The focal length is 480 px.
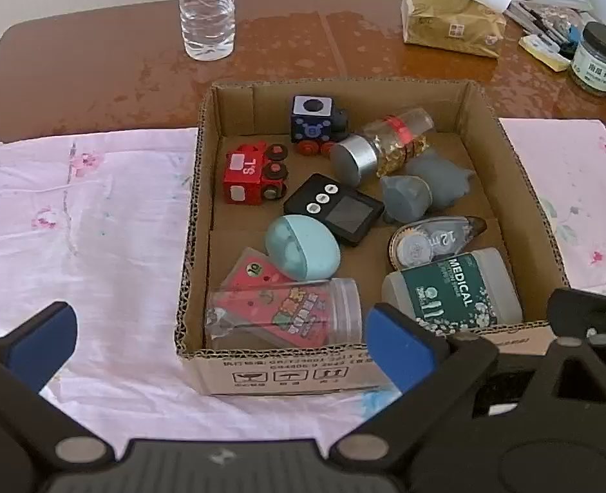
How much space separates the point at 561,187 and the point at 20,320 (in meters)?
0.513

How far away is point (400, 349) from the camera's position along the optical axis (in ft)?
0.409

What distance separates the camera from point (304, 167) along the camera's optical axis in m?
0.421

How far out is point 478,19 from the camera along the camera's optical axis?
525 millimetres

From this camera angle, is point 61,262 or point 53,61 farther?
point 53,61

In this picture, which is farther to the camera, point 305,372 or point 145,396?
point 145,396

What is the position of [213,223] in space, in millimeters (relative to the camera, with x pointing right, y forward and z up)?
(-71, 378, 18)

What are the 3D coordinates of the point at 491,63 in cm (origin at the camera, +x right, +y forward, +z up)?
(25.6, 56.3, 22.8)

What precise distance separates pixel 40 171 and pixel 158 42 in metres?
0.247

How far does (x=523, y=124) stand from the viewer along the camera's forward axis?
49.2cm

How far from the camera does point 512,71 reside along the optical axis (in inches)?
21.84

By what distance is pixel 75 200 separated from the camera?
394 millimetres

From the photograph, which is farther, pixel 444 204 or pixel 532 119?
pixel 532 119

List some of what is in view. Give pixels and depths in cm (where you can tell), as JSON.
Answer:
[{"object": "blue cube toy", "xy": [318, 118], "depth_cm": 38.9}, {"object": "shallow cardboard box", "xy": [507, 180], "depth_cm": 37.1}, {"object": "clear tube", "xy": [283, 313]}, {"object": "red toy car", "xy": [252, 174], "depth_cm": 37.1}, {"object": "black timer", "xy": [334, 208], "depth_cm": 37.9}, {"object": "pink floral cloth", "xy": [47, 226], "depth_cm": 37.7}]

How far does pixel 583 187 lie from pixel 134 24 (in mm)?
595

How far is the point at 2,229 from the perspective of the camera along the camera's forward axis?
37.2 centimetres

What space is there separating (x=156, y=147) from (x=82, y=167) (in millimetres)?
75

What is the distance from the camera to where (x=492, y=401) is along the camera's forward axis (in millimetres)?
95
